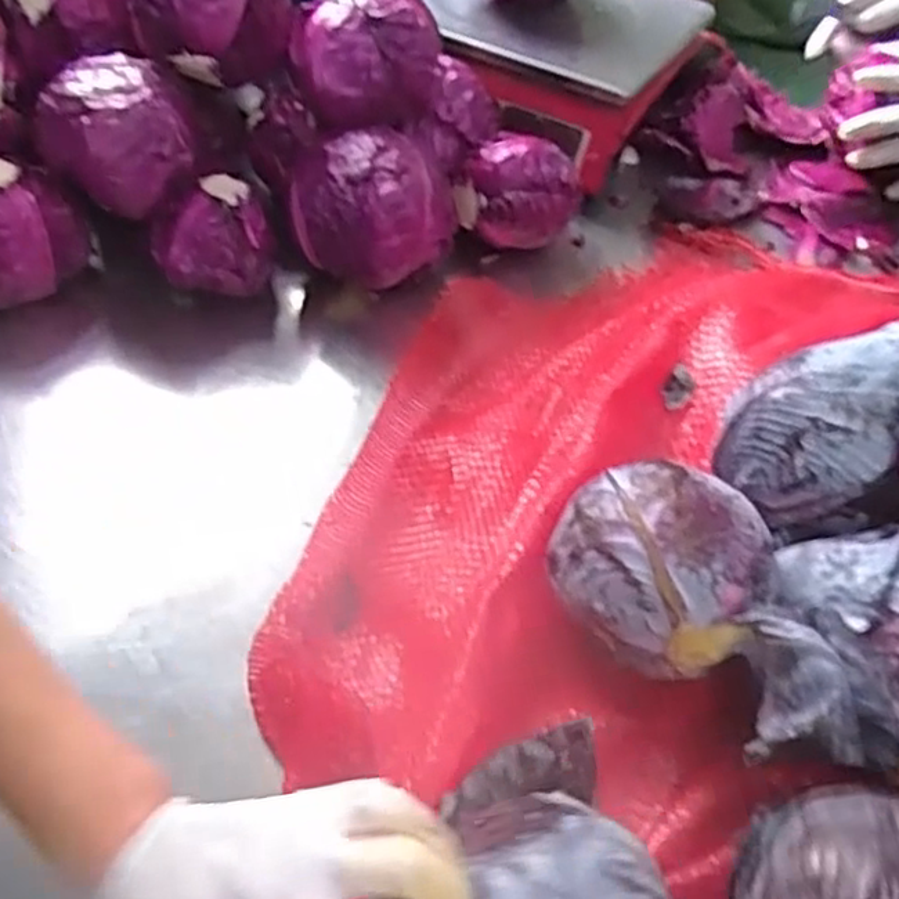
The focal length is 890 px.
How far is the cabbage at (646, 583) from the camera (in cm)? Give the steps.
Opposite edges: (580, 486), (747, 608)
Physical size ≈ 11.9 cm
Size in the image = √((747 - 580)² + (608 - 486)²) = 207 px
Depth = focal length · physical size / size in the image = 890 · 11.9 / 207 = 51.2 cm
